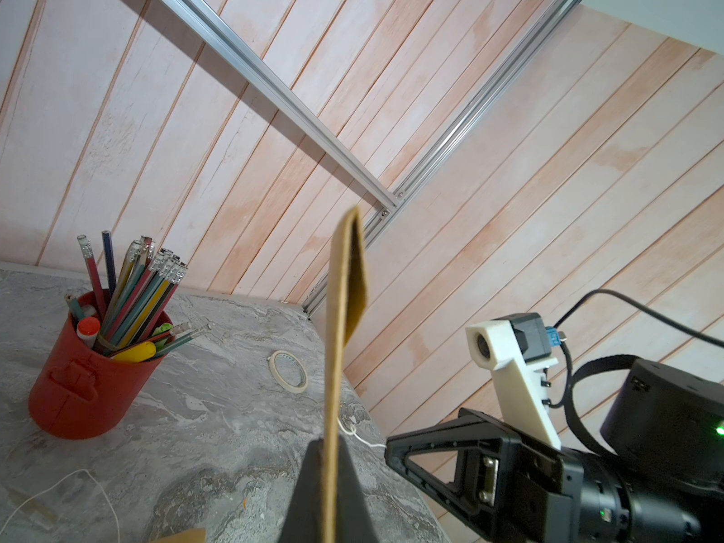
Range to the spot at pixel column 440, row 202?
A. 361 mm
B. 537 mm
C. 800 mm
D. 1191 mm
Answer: C
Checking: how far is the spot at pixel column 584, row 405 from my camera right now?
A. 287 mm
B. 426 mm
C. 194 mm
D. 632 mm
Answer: D
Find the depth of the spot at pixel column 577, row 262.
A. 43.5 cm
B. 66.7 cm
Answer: B
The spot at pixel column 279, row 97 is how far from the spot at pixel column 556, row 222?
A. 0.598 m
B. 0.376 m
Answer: A
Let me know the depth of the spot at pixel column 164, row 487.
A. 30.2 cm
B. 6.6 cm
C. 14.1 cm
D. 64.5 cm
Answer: A
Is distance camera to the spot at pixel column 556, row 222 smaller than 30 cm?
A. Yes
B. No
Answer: B
